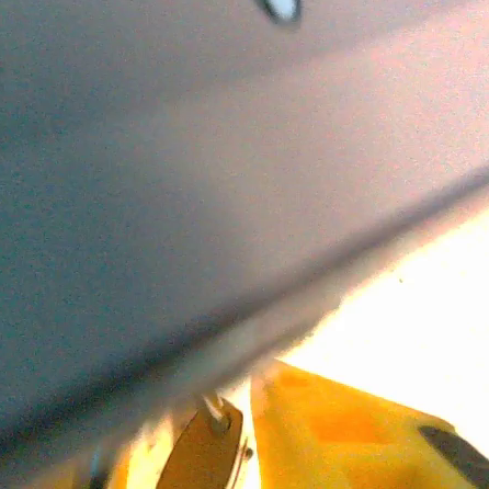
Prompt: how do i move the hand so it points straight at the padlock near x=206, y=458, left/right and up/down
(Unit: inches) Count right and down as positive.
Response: 0.1, 0.6

